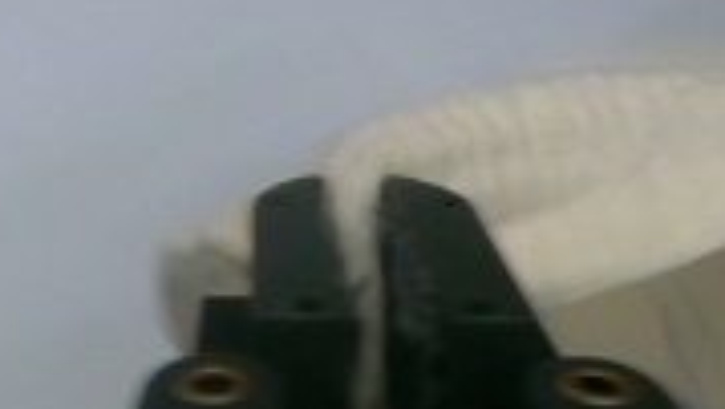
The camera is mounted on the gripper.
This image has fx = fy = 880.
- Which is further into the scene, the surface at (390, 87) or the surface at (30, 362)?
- the surface at (390, 87)
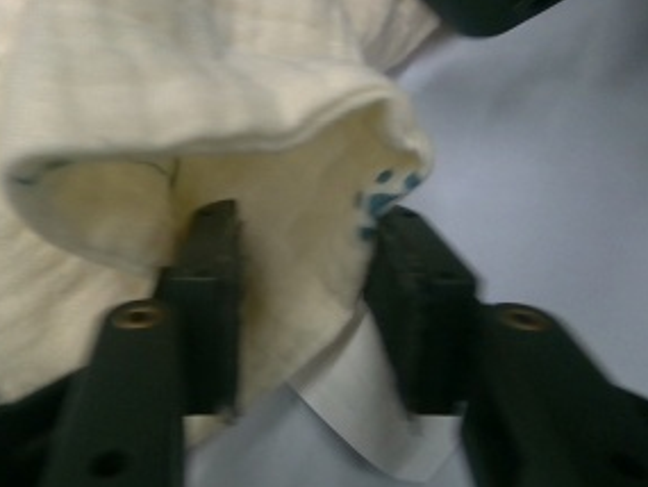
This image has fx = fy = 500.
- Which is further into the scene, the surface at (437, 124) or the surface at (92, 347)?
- the surface at (437, 124)
